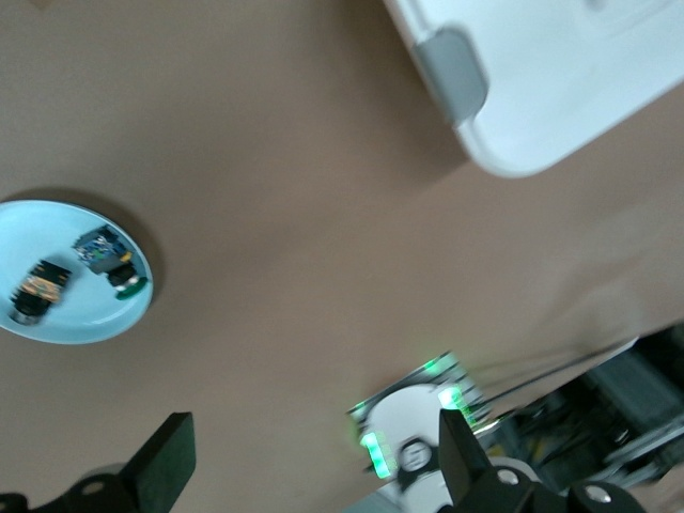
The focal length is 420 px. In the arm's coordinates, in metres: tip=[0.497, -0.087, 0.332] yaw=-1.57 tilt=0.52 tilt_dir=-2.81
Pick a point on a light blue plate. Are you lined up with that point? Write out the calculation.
Light blue plate: at (39, 230)
Going straight down, the gripper lands at: (274, 151)
Gap right in the image ≈ -0.254 m
Gap up in the image ≈ -0.061 m
Image right, in the arm's axes = (cos(yaw), sin(yaw)) = (cos(-1.57), sin(-1.57)) = (0.001, -1.000)
Image up, in the arm's axes = (-sin(yaw), cos(yaw)) = (1.000, 0.001)
Move = gap right * image right + gap up * image up = -0.254 * (0.001, -1.000) + (-0.061) * (1.000, 0.001) = (-0.061, 0.254) m
New position = tip + move = (0.497, -0.087) + (-0.061, 0.254) = (0.436, 0.167) m
Distance to move = sqrt((-0.061)^2 + 0.254^2) = 0.261 m
Lined up (within 0.02 m)? 0.261 >= 0.02, so no
